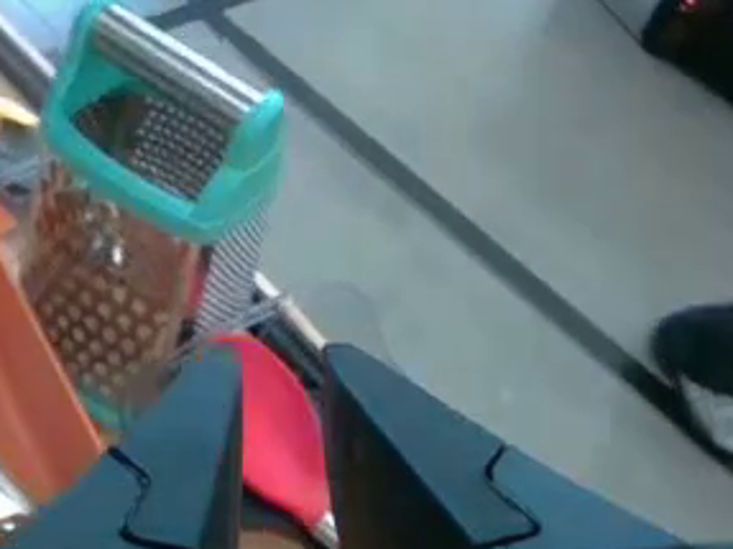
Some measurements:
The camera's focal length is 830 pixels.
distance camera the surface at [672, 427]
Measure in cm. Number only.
182
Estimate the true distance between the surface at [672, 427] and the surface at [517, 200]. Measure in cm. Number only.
62
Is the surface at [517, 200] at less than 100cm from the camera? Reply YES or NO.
NO.
